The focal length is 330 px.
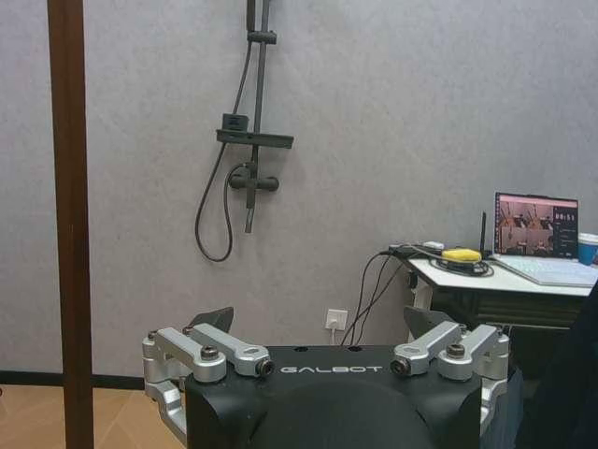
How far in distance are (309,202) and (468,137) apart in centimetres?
65.2

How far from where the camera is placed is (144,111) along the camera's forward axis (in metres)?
1.165

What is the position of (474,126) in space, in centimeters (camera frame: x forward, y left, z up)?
(123.4, -69.4, 37.5)

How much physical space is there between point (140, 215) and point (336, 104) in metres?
0.837

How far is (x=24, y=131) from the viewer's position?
116.1 cm

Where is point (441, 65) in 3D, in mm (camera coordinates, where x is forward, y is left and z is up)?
(1196, -554, 587)

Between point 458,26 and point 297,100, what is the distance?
0.640m

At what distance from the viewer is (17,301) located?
125.0 cm

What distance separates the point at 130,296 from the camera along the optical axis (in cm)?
127.8

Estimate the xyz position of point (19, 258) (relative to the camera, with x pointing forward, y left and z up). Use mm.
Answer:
(1225, 1023, -124)

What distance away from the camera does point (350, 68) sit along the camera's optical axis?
118.4 cm

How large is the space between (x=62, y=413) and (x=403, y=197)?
4.995 ft

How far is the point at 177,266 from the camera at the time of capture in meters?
1.266

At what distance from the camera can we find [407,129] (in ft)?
4.018

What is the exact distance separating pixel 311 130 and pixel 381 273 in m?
0.619

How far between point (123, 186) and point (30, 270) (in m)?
0.491

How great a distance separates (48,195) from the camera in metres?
1.195

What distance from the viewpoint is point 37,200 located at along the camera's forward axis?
1197 mm
